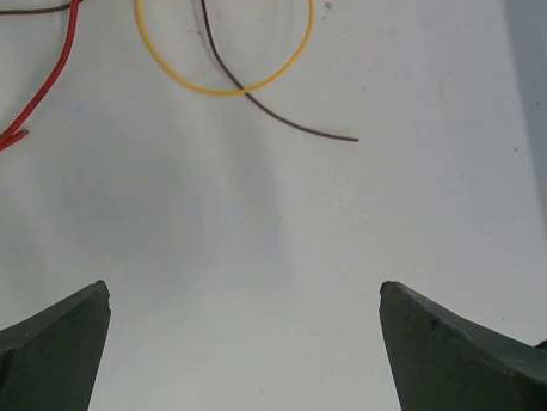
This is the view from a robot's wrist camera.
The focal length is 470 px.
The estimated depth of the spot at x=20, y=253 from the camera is 8.8 in.
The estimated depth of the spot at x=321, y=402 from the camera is 11.0 in.
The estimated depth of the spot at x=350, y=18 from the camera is 10.0 in.
